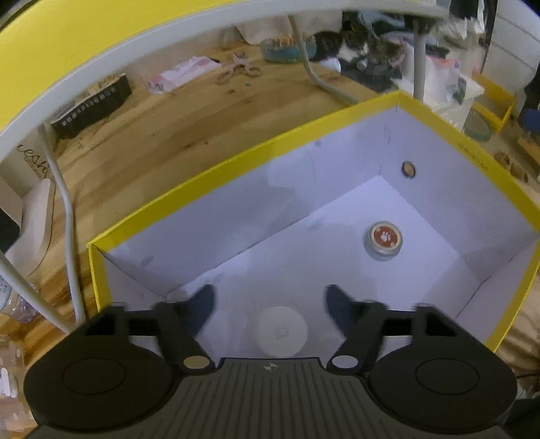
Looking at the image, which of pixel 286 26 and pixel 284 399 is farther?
pixel 286 26

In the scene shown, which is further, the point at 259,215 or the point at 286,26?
the point at 286,26

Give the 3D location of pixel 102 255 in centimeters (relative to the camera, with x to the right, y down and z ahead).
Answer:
(-11.3, 1.9, 14.2)

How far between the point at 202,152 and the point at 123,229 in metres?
0.221

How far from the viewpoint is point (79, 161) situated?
38.8 cm

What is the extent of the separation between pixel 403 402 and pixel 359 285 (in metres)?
0.181

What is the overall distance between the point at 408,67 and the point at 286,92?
522mm

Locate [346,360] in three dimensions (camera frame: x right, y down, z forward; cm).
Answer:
(2.1, 3.6, 6.0)

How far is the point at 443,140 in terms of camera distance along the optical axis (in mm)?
171

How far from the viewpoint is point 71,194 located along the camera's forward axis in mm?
336

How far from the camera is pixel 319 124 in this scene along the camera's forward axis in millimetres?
170

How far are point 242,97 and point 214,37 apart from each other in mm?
389

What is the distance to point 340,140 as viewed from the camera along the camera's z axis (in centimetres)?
19.5

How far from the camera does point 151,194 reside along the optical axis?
30.5cm

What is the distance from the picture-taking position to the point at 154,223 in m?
0.155

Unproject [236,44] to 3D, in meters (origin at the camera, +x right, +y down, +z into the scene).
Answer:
(-0.100, -0.549, 0.604)

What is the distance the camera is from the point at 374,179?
10.68 inches

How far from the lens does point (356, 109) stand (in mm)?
179

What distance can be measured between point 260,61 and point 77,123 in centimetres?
47.4

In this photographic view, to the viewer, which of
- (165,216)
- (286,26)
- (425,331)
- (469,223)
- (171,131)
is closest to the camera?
(425,331)

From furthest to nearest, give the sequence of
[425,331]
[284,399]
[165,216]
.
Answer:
1. [165,216]
2. [425,331]
3. [284,399]

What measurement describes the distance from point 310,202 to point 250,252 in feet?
0.245
